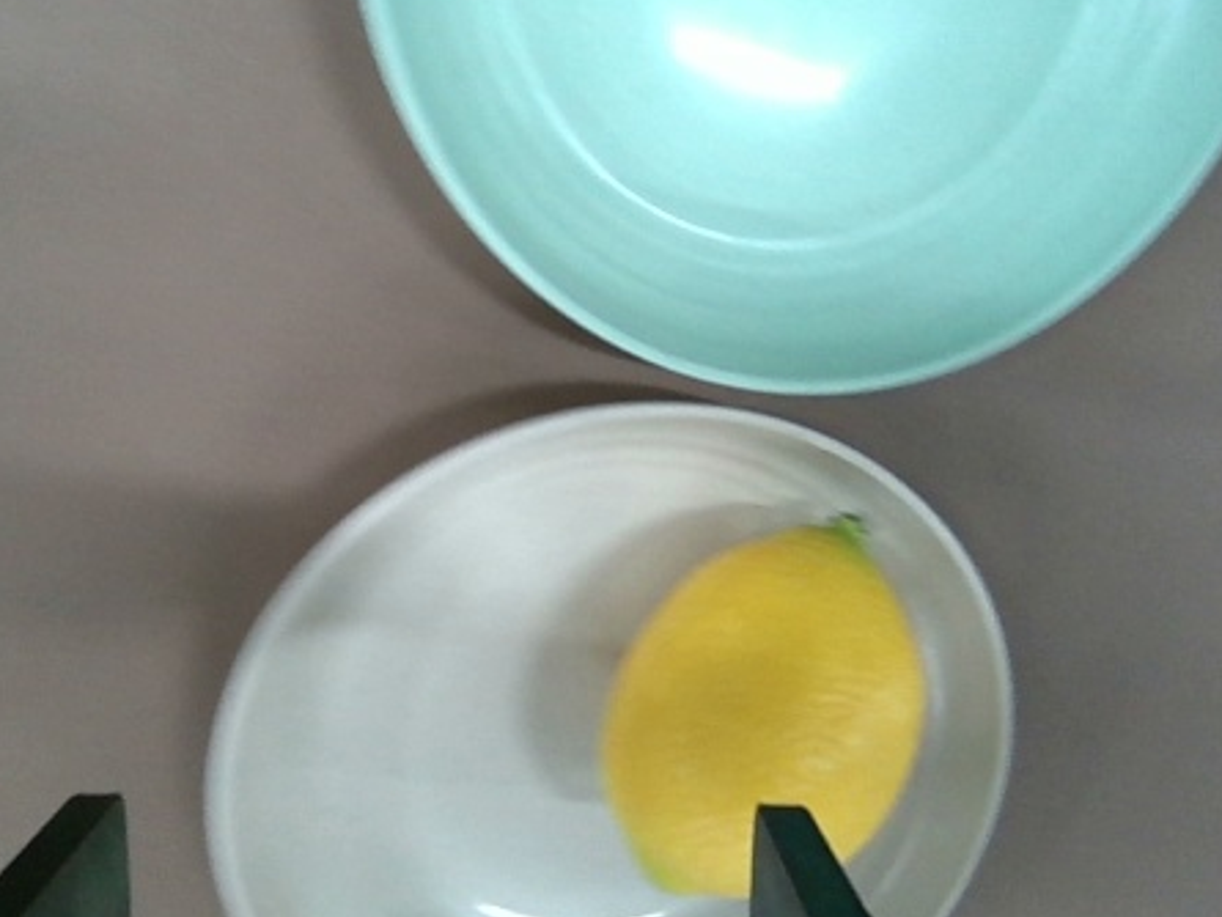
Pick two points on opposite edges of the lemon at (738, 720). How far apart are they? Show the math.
Real size ~ 7.3 cm
Opposite edges: (604, 770), (919, 655)
Apparent size = sqrt((919 - 604)**2 + (770 - 655)**2) = 335 px
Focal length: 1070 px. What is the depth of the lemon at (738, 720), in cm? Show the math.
Depth = focal length * real size / apparent size = 1070 * 7.3 / 335 = 23.3 cm
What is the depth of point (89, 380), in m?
0.237
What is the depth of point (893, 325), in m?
0.242
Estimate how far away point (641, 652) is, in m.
0.242
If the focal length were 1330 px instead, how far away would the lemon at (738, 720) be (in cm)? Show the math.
Depth = focal length * real size / apparent size = 1330 * 7.3 / 335 = 29.0 cm
